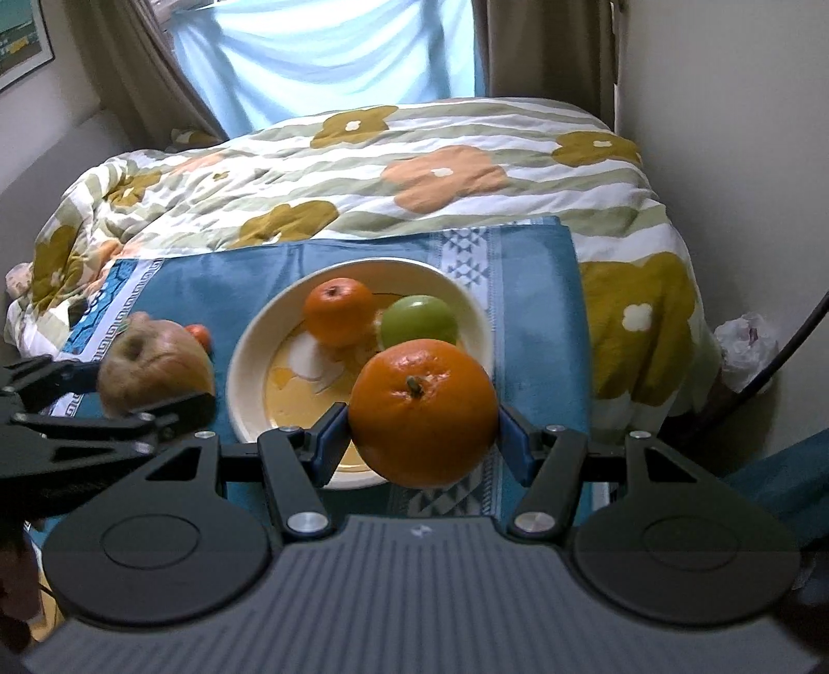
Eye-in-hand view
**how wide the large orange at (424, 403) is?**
Around 4.8 cm across.

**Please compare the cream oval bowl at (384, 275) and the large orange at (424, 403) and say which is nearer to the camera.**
The large orange is the nearer one.

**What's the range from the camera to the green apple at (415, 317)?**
The camera is 26.0 cm from the green apple at (415, 317).

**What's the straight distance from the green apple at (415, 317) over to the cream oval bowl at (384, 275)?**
They're about 8.7 cm apart.

